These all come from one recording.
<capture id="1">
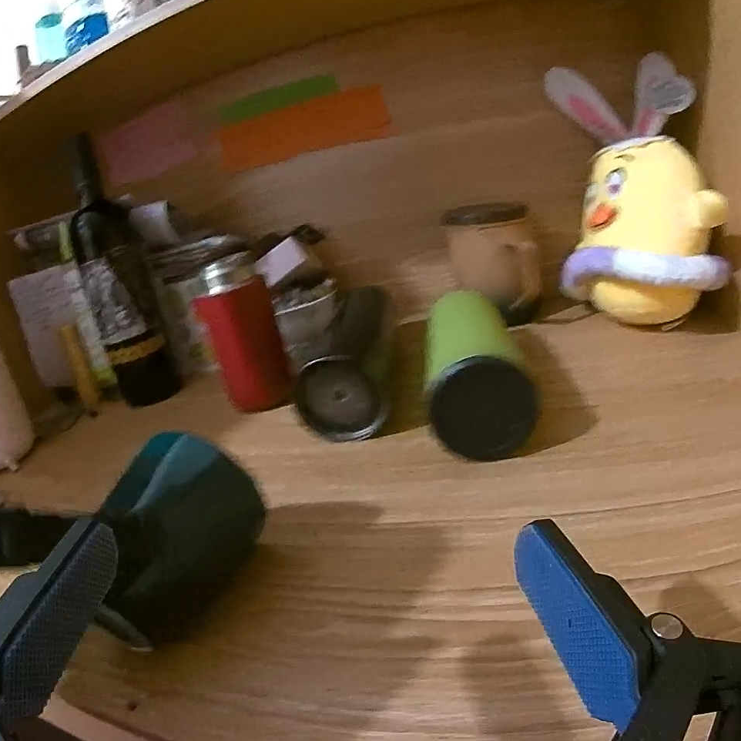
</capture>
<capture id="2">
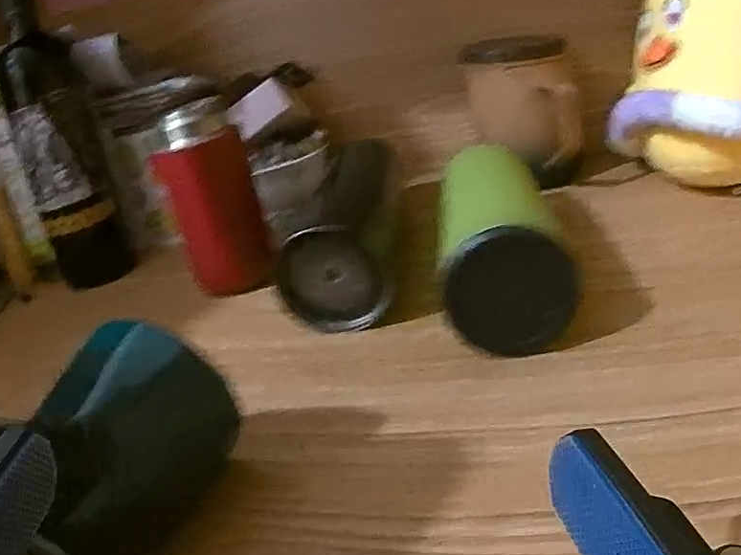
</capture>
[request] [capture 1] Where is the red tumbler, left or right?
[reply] left
